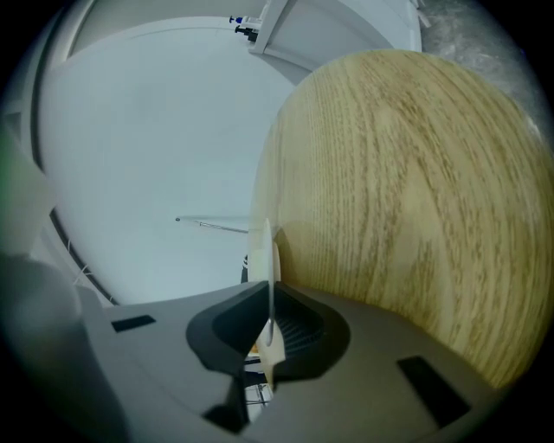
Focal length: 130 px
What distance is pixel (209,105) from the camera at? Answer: The camera is 47.9 centimetres from pixel (209,105).
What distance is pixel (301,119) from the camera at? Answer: The camera is 12.6 centimetres from pixel (301,119).
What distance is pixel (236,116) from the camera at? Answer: The camera is 54.5 centimetres from pixel (236,116).
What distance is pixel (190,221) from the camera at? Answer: The camera is 78.0 centimetres from pixel (190,221).
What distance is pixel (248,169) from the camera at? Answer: The camera is 71.1 centimetres from pixel (248,169).
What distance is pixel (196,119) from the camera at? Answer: The camera is 49.9 centimetres from pixel (196,119).
